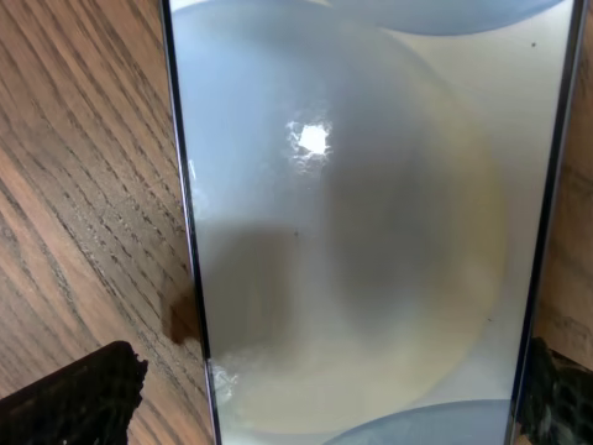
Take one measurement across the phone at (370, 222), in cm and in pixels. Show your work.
Physical size ≈ 7.3 cm
Edges: (187, 222), (547, 222)
Size in pixels = 547 − 187 = 360 px
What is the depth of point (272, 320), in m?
0.09
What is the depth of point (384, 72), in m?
0.07
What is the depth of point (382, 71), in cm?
7.1
